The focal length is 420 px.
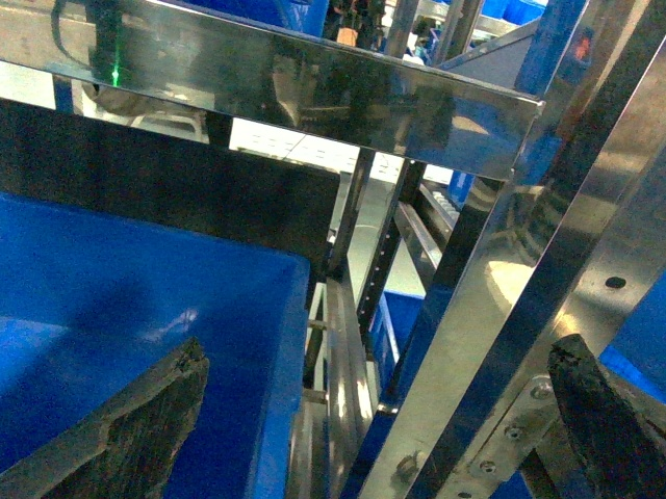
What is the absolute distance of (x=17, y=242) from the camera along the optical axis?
0.485 meters

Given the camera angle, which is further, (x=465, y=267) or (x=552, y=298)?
(x=552, y=298)

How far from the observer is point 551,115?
0.182 meters

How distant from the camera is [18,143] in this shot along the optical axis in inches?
18.24

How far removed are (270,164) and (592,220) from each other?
1.083 ft

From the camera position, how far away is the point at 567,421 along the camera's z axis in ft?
0.302

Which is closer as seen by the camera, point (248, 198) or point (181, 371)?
point (181, 371)

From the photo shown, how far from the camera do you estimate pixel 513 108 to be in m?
0.178

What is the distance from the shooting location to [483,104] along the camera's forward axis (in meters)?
0.177

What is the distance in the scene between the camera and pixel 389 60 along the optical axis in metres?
0.171

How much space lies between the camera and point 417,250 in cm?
69.0

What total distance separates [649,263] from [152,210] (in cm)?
47.4

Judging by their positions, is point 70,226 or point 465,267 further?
point 70,226

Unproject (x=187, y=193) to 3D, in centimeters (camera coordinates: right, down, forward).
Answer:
(-17.5, -7.4, 48.0)

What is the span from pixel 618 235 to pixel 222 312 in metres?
0.422

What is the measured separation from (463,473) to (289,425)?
0.629 feet

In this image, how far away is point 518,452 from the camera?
358 millimetres

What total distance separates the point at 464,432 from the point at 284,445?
16.1 cm

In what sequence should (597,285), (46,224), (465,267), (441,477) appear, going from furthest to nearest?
(46,224) > (441,477) > (597,285) > (465,267)

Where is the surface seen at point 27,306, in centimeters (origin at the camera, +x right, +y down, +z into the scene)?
(-39.3, 6.1, 52.4)

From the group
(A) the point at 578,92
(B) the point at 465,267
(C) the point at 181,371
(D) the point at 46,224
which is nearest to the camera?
(C) the point at 181,371

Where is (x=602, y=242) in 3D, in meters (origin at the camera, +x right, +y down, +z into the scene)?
(0.155, -0.009, 0.248)

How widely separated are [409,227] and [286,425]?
0.566 meters
